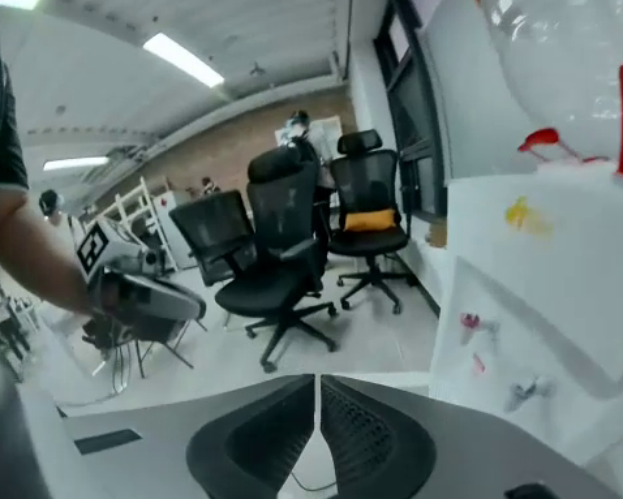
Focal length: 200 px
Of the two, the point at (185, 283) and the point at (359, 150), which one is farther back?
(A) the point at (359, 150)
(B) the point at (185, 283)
(B) the point at (185, 283)
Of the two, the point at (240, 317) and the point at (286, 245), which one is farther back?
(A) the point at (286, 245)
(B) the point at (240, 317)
(B) the point at (240, 317)
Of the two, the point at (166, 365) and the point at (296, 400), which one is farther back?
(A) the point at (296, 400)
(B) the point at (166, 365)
(B) the point at (166, 365)
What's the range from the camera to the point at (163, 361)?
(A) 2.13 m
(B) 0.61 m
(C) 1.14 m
(C) 1.14 m
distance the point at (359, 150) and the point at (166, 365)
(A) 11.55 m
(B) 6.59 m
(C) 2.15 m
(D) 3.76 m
(C) 2.15 m
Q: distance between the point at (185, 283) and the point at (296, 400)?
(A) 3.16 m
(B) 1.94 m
(A) 3.16 m
